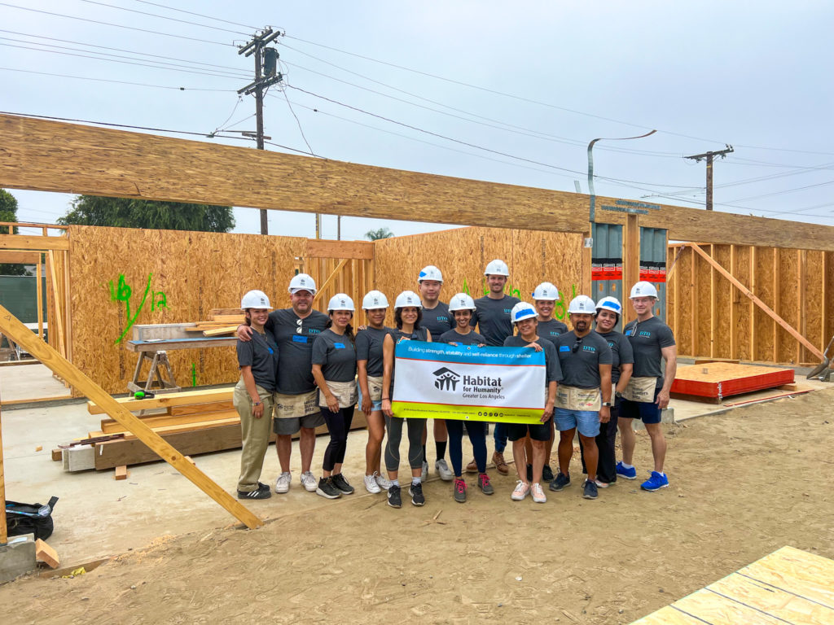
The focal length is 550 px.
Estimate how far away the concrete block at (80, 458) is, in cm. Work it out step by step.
Edges: (62, 459), (95, 459)
True size ≈ 33.5 cm
Apparent size = 95 - 62 = 33 px
Distance from the camera = focal length * true size / apparent size = 550 * 33.5 / 33 = 558.3 cm
